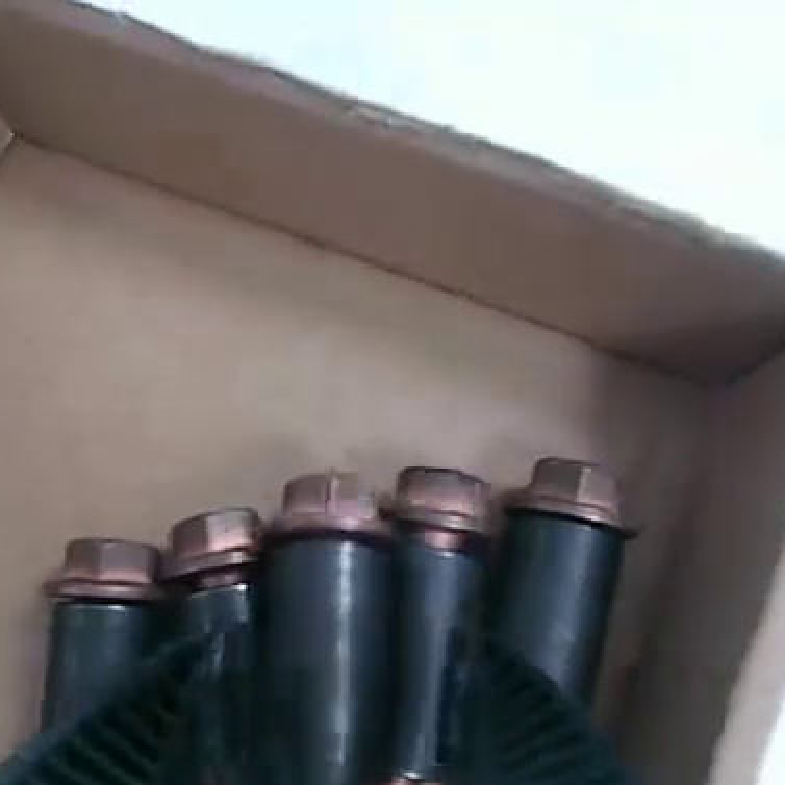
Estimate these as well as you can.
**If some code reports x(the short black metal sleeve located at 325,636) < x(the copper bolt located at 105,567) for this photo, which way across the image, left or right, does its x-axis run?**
Left

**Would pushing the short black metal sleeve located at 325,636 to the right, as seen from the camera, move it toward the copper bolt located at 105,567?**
No

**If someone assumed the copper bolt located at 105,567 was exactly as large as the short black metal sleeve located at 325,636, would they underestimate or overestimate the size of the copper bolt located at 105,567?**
Overestimate

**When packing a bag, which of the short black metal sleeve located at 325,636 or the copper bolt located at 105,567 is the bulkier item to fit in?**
The short black metal sleeve

